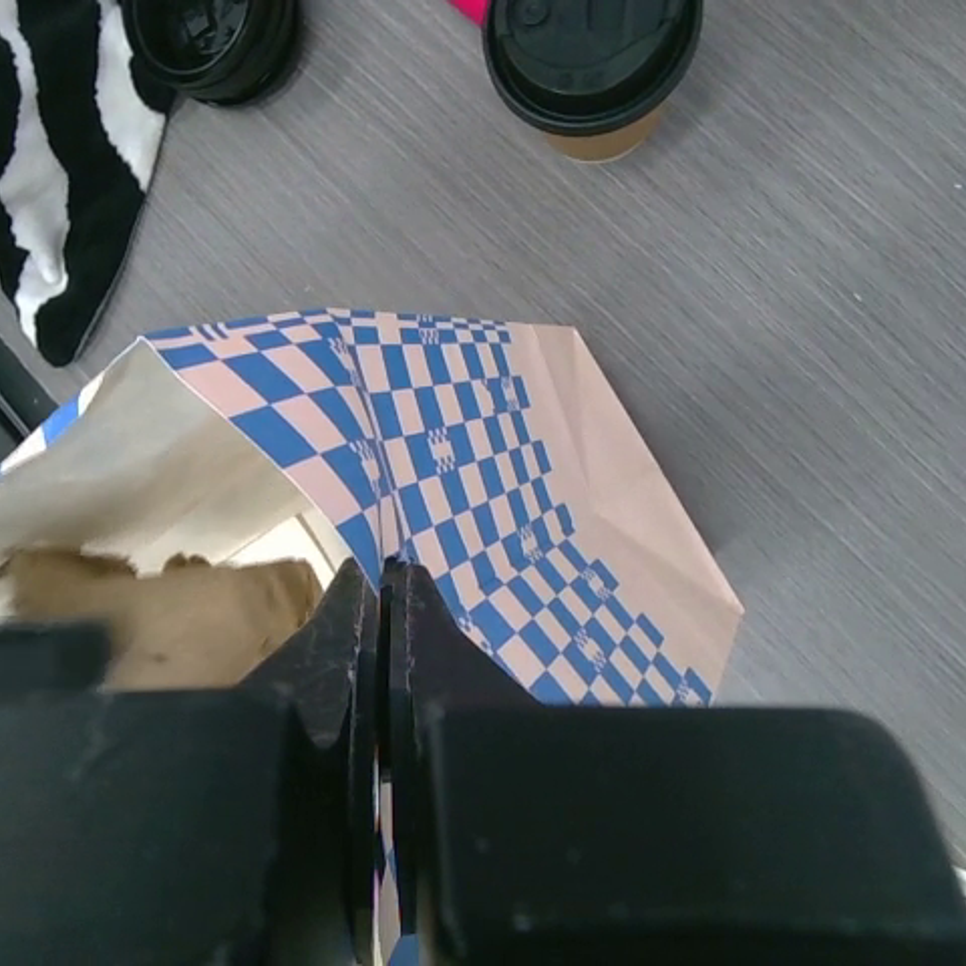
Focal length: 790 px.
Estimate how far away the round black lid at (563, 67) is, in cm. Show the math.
True size ≈ 8.0 cm
Opposite edges: (490, 67), (687, 67)
Size in the image = 687 − 490 = 197 px
Depth = focal length × true size ÷ size in the image = 790 × 8.0 ÷ 197 = 32.1 cm
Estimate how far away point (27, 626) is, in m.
0.16
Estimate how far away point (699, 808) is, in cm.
3.2
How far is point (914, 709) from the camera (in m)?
0.39
